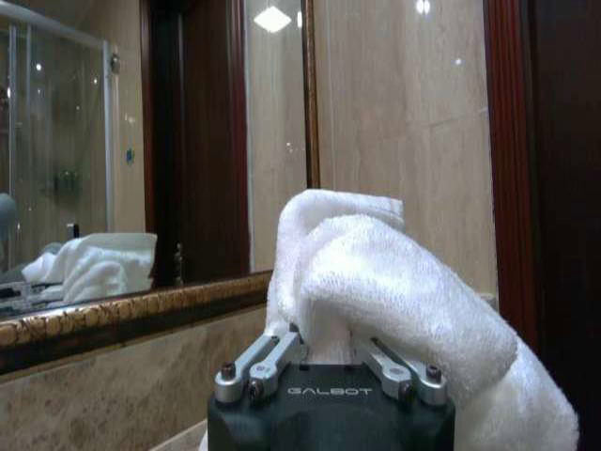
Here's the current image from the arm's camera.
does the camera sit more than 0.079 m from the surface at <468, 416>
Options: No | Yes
Yes
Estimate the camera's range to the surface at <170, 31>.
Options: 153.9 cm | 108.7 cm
153.9 cm
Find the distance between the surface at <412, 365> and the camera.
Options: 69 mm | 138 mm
138 mm
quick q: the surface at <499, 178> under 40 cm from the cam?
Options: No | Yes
No
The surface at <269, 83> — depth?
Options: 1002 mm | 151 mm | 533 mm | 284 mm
1002 mm
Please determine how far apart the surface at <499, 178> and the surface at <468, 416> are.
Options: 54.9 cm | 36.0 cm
54.9 cm
